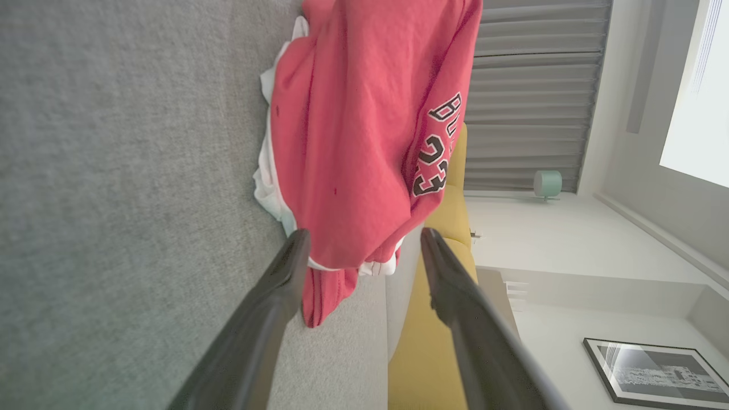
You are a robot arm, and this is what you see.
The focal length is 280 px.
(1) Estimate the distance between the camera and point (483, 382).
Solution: 59 mm
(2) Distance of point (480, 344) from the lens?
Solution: 63 mm
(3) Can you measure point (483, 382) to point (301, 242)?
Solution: 66 mm
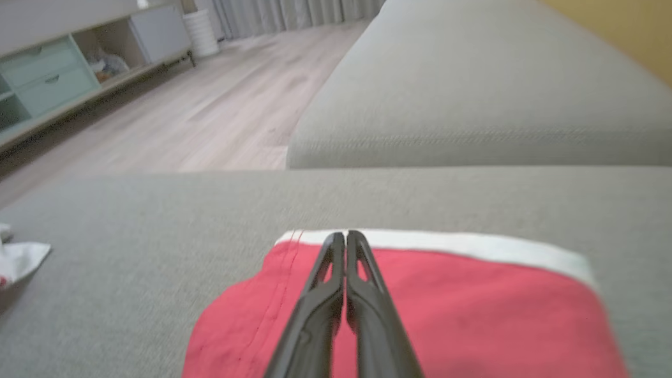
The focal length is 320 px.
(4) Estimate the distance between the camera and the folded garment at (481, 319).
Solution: 107 mm
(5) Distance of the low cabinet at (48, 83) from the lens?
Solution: 1738 mm
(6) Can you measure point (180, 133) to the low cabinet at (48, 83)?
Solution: 882 mm
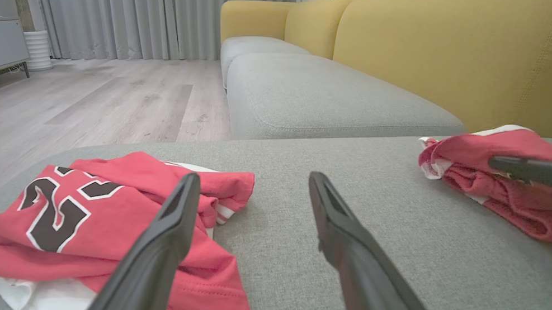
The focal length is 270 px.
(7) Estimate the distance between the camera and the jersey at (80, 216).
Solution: 181 mm
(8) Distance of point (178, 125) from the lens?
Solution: 1450 mm
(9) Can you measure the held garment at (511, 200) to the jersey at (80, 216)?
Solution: 364 mm
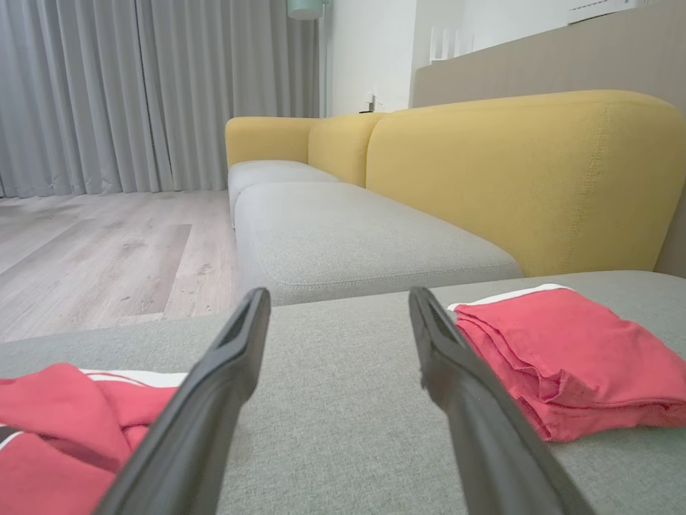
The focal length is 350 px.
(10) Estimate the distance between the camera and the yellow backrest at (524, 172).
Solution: 785 mm
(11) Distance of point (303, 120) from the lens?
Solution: 2781 mm
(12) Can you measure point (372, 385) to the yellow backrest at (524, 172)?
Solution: 699 mm
